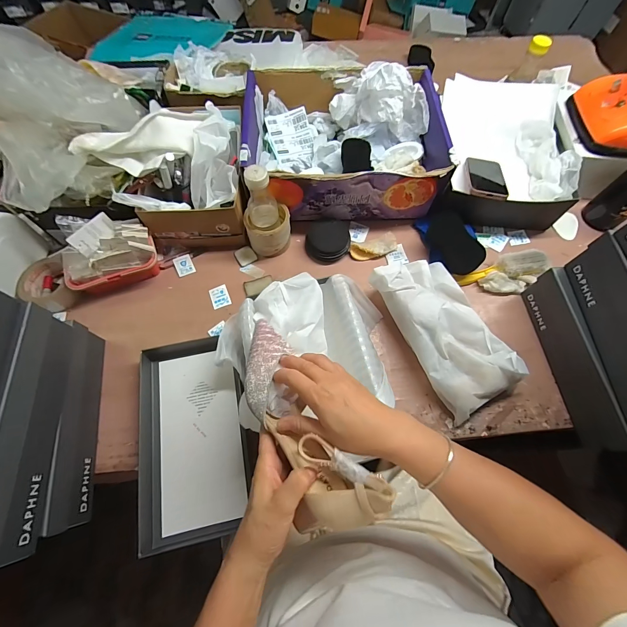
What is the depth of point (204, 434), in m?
0.491
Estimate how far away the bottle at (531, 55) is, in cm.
69.0
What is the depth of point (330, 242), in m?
0.646
